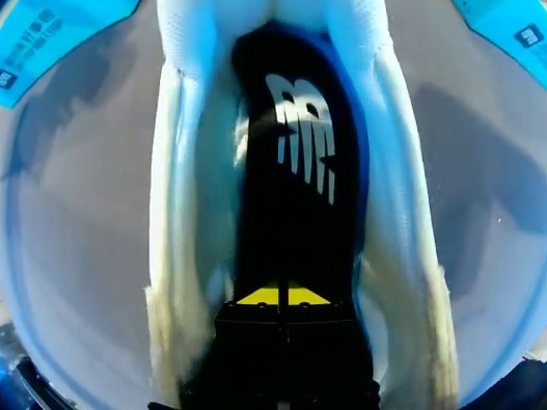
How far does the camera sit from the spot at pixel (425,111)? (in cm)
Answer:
~12.7 centimetres
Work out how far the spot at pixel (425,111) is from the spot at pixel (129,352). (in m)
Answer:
~0.336 metres
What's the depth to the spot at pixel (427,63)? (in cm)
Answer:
~12.5 centimetres
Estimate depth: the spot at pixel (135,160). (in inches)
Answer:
~5.2 inches
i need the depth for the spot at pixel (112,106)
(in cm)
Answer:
~13.1 centimetres
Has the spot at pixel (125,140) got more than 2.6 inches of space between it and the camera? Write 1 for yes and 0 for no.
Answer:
1
